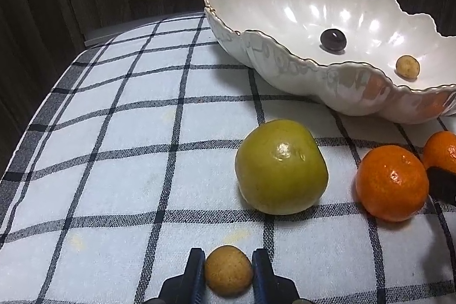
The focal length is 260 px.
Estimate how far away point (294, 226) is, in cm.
13.8
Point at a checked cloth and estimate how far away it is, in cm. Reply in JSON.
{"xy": [120, 178], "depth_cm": 15.9}
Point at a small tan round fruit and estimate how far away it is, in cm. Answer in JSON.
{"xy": [227, 266], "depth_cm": 10.7}
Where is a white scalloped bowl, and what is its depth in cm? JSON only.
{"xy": [268, 23], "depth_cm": 26.2}
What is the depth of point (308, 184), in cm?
11.6
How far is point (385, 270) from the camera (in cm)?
11.8
